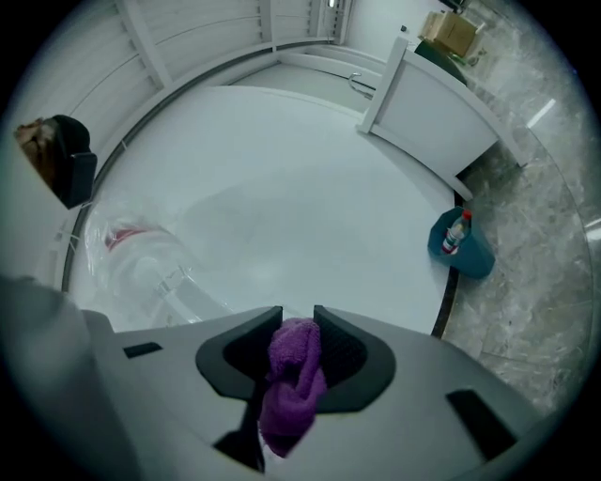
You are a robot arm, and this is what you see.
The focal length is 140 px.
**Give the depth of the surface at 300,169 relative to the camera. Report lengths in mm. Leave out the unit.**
589

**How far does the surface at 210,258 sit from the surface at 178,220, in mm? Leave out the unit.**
264

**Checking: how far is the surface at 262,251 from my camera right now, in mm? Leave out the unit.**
490

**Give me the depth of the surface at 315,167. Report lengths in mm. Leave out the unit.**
594

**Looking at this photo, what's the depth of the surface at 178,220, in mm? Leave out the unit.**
514

